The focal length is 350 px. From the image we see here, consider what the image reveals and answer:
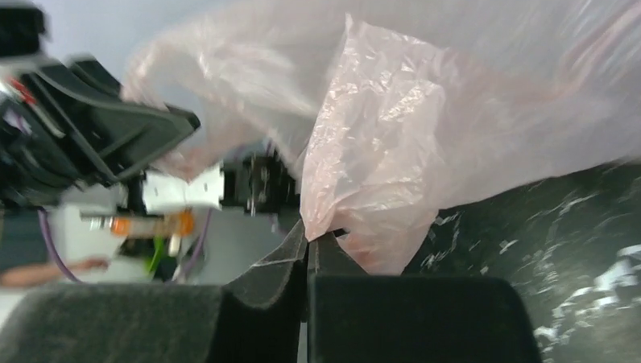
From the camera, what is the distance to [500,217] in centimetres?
34.1

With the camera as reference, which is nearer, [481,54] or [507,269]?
[507,269]

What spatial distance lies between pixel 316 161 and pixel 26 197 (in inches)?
12.71

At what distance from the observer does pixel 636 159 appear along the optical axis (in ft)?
0.877

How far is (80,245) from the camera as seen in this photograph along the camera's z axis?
231.5 centimetres

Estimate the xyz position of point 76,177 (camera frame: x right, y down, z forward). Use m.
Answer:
(-0.194, -0.003, 0.280)

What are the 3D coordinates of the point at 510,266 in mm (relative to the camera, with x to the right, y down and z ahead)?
(184, 83, 331)

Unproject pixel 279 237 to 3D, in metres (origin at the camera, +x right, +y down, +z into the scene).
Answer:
(-0.073, 0.099, 0.621)

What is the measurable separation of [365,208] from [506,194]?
10.27 inches

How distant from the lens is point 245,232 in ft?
2.344

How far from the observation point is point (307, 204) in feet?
0.428

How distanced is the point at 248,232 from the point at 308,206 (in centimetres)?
59.7

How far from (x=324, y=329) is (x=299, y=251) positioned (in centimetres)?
7.2

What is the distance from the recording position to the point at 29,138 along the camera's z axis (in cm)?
28.2

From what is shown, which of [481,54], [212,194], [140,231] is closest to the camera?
[481,54]

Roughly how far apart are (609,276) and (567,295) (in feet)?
0.118

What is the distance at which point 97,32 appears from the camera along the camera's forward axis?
0.552 meters

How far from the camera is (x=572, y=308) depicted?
11.43 inches

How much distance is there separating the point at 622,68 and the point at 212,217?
771mm

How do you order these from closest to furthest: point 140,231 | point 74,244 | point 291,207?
point 291,207 < point 140,231 < point 74,244

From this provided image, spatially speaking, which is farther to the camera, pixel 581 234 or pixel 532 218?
pixel 532 218

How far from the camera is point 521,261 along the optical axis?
1.061 ft

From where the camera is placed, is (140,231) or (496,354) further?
(140,231)
